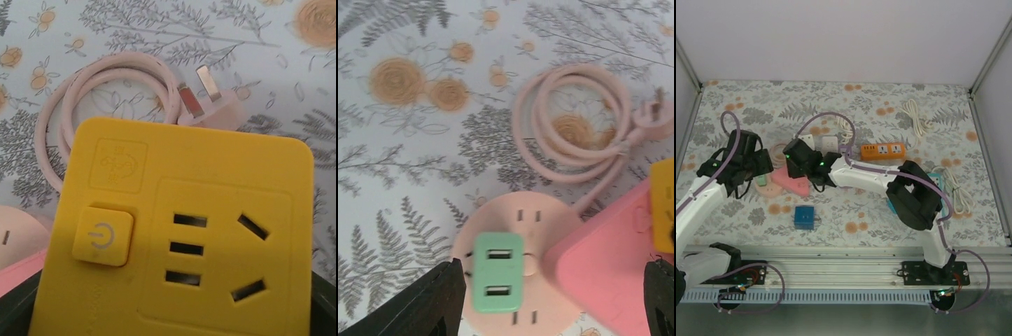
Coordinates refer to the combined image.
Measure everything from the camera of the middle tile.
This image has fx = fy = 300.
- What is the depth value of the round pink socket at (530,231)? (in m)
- 0.205 m
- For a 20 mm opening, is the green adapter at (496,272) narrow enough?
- nope
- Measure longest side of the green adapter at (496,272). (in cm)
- 4.6 cm
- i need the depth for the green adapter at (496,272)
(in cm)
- 18.0 cm
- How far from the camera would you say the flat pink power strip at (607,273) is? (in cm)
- 18.8 cm
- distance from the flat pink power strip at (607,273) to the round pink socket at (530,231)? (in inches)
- 2.2 in
